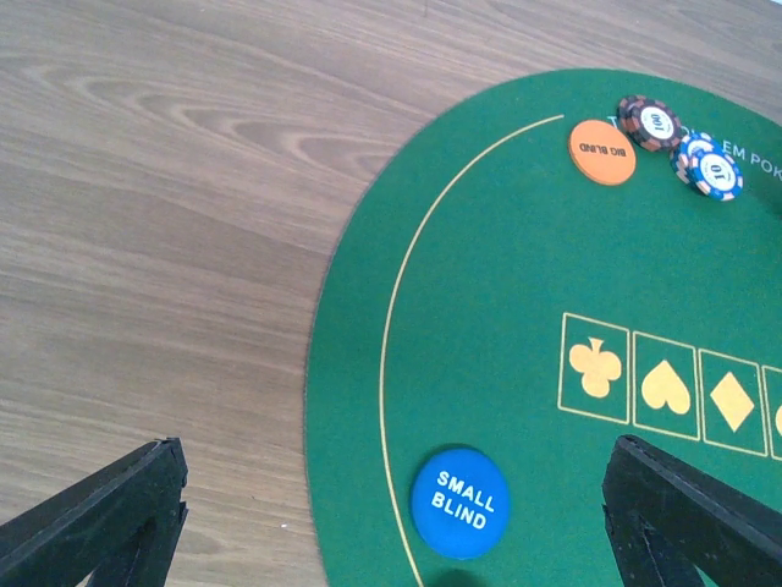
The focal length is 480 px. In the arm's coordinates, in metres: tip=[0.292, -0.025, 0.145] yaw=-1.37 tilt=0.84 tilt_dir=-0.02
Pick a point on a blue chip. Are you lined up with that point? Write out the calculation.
Blue chip: at (460, 500)
Going straight down, the gripper lands at: (321, 477)
Error right in the picture ~ 0.065 m
Error up in the picture ~ -0.010 m
Picture right, in the arm's axes = (cos(yaw), sin(yaw)) = (cos(-1.37), sin(-1.37)) = (0.199, -0.980)
Picture up, in the arm's axes = (-sin(yaw), cos(yaw)) = (0.980, 0.199)
Move = error right * picture right + error up * picture up = 0.065 * (0.199, -0.980) + (-0.010) * (0.980, 0.199) = (0.003, -0.066) m
Target = tip + move = (0.292, -0.025) + (0.003, -0.066) = (0.295, -0.091) m
Distance to move = sqrt(0.003**2 + (-0.066)**2) = 0.066 m
Lined up (within 0.02 m)? 0.066 >= 0.02, so no
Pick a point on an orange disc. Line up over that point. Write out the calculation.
Orange disc: at (601, 149)
Going straight down, the gripper lands at: (321, 477)
Error right in the picture ~ 0.176 m
Error up in the picture ~ 0.203 m
Picture right, in the arm's axes = (cos(yaw), sin(yaw)) = (cos(-1.37), sin(-1.37)) = (0.199, -0.980)
Picture up, in the arm's axes = (-sin(yaw), cos(yaw)) = (0.980, 0.199)
Move = error right * picture right + error up * picture up = 0.176 * (0.199, -0.980) + 0.203 * (0.980, 0.199) = (0.234, -0.132) m
Target = tip + move = (0.292, -0.025) + (0.234, -0.132) = (0.526, -0.157) m
Distance to move = sqrt(0.234**2 + (-0.132)**2) = 0.269 m
Lined up before the move (within 0.02 m)? 0.269 >= 0.02, so no
